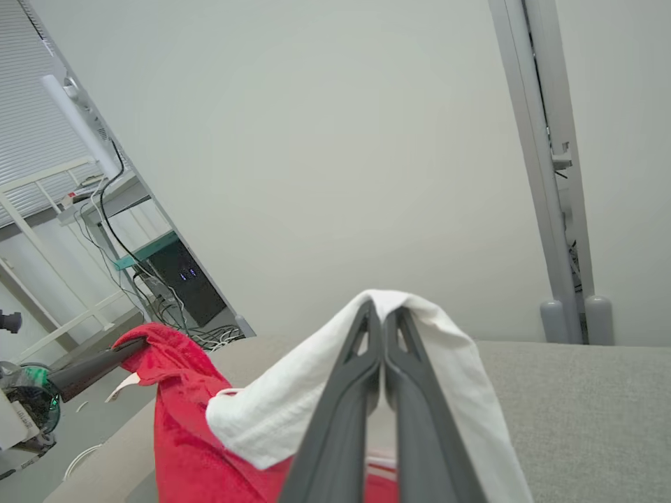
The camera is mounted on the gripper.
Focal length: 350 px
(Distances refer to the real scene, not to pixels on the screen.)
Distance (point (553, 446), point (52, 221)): 273.8 centimetres
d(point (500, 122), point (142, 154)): 93.0 centimetres
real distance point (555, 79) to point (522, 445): 43.5 centimetres
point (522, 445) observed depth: 25.1 centimetres
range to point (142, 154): 99.8 centimetres
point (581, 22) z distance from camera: 37.0 centimetres
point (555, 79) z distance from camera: 41.4 centimetres
